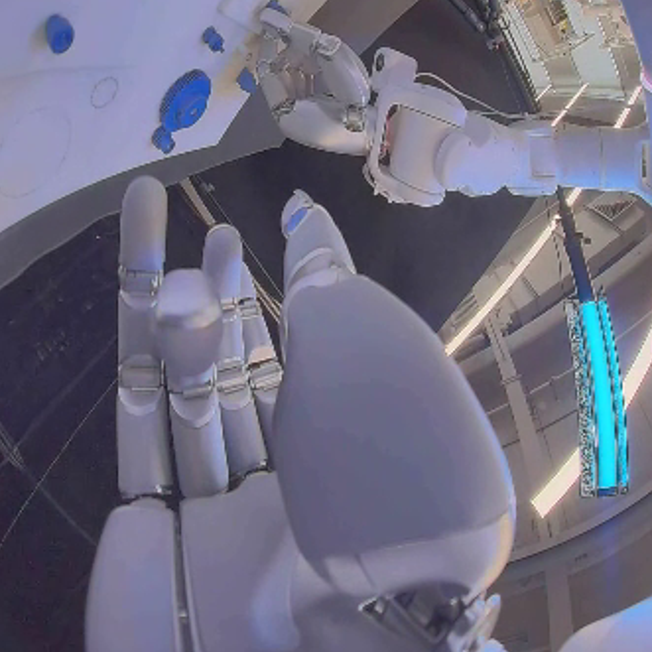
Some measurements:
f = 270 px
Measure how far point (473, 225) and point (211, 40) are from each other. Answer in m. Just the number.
1.399
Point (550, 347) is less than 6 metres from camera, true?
yes
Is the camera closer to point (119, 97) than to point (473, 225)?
yes
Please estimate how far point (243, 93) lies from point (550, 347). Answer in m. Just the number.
3.222
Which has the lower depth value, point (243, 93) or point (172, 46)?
point (172, 46)
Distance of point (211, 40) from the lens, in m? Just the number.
0.165
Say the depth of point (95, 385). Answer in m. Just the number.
0.549
